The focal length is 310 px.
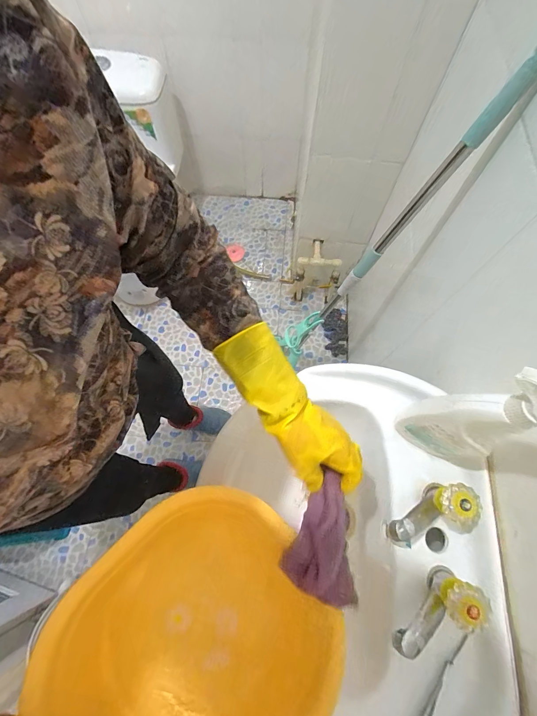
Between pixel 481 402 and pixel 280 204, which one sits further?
pixel 280 204

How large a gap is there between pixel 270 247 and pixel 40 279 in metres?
1.42

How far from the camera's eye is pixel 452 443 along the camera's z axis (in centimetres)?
39.1

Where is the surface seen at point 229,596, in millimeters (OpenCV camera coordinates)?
(-49, 300, 390)

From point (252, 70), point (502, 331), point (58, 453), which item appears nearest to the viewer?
point (58, 453)

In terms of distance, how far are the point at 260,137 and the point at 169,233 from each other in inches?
45.57

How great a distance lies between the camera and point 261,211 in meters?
1.54

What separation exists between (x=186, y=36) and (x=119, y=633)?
4.968 ft

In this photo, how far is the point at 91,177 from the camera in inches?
6.10

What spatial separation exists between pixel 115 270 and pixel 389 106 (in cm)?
105.2

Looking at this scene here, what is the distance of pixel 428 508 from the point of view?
42.1cm

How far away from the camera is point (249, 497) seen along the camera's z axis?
14.43 inches

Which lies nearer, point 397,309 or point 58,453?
point 58,453

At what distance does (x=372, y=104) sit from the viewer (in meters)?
0.90

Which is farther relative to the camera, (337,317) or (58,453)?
(337,317)

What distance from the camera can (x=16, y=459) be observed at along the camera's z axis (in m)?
0.19

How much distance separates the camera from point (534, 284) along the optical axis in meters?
0.76

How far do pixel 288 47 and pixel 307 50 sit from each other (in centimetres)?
6.8

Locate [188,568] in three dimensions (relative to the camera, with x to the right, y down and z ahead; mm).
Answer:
(-101, 265, 391)

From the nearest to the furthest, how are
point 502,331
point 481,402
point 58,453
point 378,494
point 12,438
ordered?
point 12,438, point 58,453, point 481,402, point 378,494, point 502,331

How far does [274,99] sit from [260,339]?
3.480 feet

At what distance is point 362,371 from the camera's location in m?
0.49

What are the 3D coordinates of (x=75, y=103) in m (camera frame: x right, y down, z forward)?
(-0.087, -0.115, 0.140)
